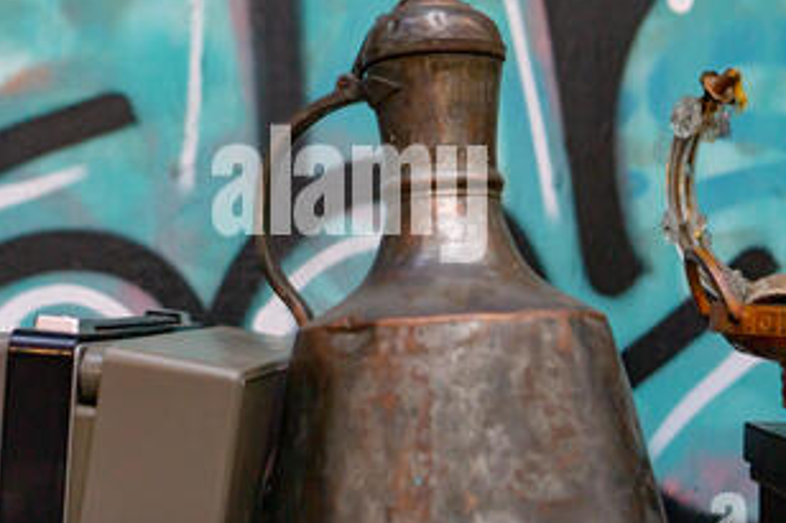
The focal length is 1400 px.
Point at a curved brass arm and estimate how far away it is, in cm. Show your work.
Position in the image: (685, 192)
Endpoints: (703, 75), (705, 315)
Size in the image = √((705 - 703)² + (315 - 75)²) = 240 px
Actual size ≈ 17.4 cm
Depth = focal length · actual size / size in the image = 1400 · 17.4 / 240 = 101.5 cm
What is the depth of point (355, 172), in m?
1.28
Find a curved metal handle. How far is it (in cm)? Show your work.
Position in the image: (264, 207)
Endpoints: (271, 287), (343, 75)
Size in the image = √((343 - 271)² + (287 - 75)²) = 224 px
Actual size ≈ 16.3 cm
Depth = focal length · actual size / size in the image = 1400 · 16.3 / 224 = 101.9 cm
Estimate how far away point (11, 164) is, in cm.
126.6
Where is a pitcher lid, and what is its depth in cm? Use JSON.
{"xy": [430, 14], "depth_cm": 97.7}
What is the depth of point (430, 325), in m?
0.90
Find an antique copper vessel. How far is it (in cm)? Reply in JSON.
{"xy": [452, 360], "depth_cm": 89.5}
